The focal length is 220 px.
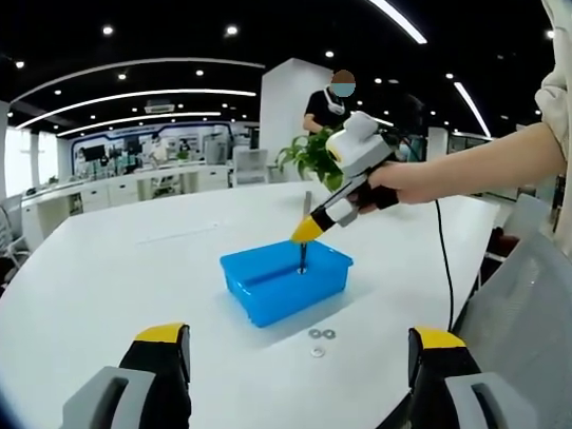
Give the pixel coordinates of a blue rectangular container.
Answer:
(284, 280)

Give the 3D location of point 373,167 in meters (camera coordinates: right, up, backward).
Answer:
(0.111, 0.062, -0.266)

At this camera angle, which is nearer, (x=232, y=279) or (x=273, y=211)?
(x=232, y=279)

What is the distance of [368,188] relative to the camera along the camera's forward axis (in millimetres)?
271

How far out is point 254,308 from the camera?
0.240 m

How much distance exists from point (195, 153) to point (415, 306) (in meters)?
5.598

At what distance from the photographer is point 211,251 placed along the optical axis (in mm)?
461

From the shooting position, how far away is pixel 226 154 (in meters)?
3.499

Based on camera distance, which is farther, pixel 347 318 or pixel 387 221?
pixel 387 221

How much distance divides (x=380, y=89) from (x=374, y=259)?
14.536 feet

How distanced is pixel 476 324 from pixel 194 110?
6.030m

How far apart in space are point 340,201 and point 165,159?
17.474 feet

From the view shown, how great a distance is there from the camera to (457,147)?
4.207 m

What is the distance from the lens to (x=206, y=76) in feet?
12.615

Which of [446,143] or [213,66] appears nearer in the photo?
[213,66]

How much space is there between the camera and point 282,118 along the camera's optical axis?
3160 mm

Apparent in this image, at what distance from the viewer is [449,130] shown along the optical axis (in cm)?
422.7

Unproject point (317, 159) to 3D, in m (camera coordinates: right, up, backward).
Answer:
(0.109, 0.195, -0.769)
